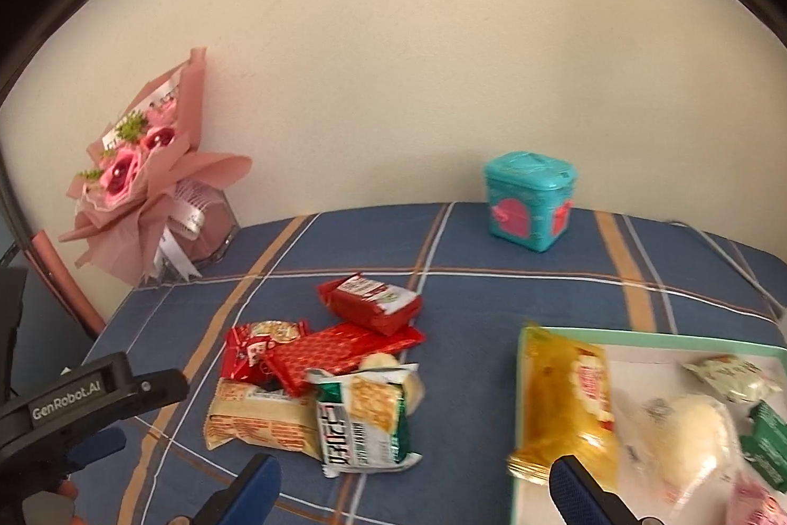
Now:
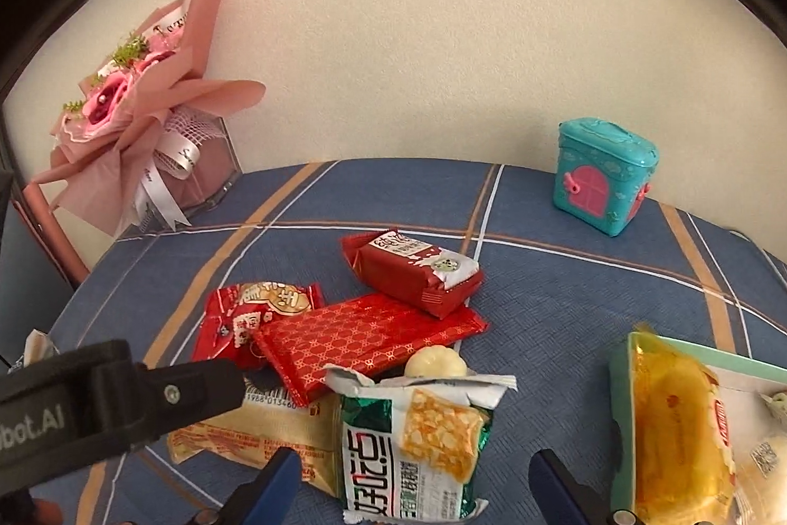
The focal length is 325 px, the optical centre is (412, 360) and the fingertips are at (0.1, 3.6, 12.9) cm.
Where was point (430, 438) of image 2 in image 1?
[366, 405]
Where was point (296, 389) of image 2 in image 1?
[290, 388]
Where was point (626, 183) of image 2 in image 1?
[540, 206]
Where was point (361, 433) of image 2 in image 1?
[327, 406]
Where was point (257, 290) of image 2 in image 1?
[262, 327]
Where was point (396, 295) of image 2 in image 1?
[358, 322]
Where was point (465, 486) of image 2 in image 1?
[393, 437]
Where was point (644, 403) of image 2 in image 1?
[535, 377]
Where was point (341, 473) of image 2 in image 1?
[319, 438]
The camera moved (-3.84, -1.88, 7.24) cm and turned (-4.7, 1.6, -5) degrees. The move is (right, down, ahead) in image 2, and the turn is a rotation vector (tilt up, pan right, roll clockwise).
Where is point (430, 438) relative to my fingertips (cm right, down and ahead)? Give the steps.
Same point in image 1: (366, 405)
Lens distortion: small
With the camera's turn undone = (366, 405) rotated by (4.7, -1.6, 5) degrees = (355, 374)
Parallax in x = 355 - 430 = -75 px
Pixels from centre = 355 - 412 = -57 px
Depth = (focal length * move right - pixels from centre * move ahead) / parallax = (325 * (-3.84) - (-57) * 7.24) / (-75) = (-1248 - (-412.68)) / (-75) = -835.32 / (-75) = 11.1 cm
Right of the camera = (x - centre x) * depth / focal length = (430 - 412) * 11.1 / 325 = 0.6 cm
Down from the camera = (y - centre y) * depth / focal length = (438 - 360) * 11.1 / 325 = 2.7 cm
From the fingertips = (right, down, depth) - fingertips = (0.6, 2.7, 11.1) - (0.1, 3.6, 12.9) = (0.5, -0.9, -1.8) cm
Between the fingers? maybe
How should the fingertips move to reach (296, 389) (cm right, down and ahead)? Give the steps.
Same point in image 1: (290, 388)
Lens distortion: small
With the camera's turn undone = (290, 388) rotated by (4.7, -1.6, 5) degrees = (279, 350)
Parallax in y = 350 - 389 = -39 px
Pixels from centre = 350 - 360 = -10 px
Depth = (focal length * move down - pixels from centre * move ahead) / parallax = (325 * (-1.88) - (-10) * 7.24) / (-39) = (-611 - (-72.4)) / (-39) = -538.6 / (-39) = 13.8 cm
Right of the camera ~ -5.2 cm
Down from the camera ~ 1.3 cm
From the fingertips = (right, down, depth) - fingertips = (-5.2, 1.3, 13.8) - (0.1, 3.6, 12.9) = (-5.3, -2.3, 0.9) cm
Between the fingers? no
